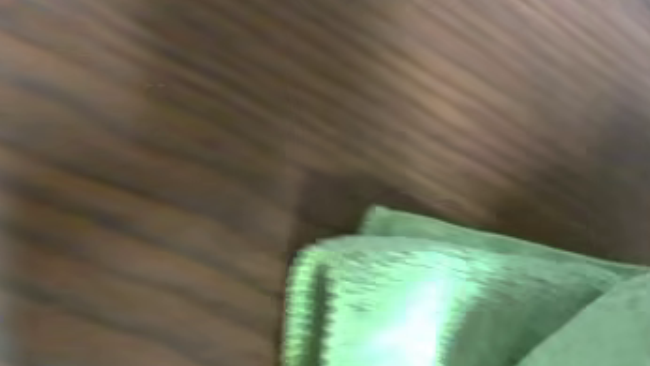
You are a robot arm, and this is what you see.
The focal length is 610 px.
**So how far away from us is the spot at pixel x=637, y=92 in this picture? (Unit: cm) Tell me briefly.**
Close to 23.0cm.

**So how far away from us is the spot at pixel x=181, y=243 in this picture? (Unit: cm) Tell me briefly.**
Close to 14.6cm.

**So how far away from us is the spot at pixel x=27, y=145 in this picture? (Unit: cm) Tell me briefly.**
Close to 13.0cm.

**So how far away from us is the spot at pixel x=634, y=166 in this picture? (Unit: cm) Tell me briefly.**
Close to 22.9cm.

**So how far away from us is the spot at pixel x=44, y=102 in this picture? (Unit: cm) Tell me briefly.**
Close to 13.2cm.

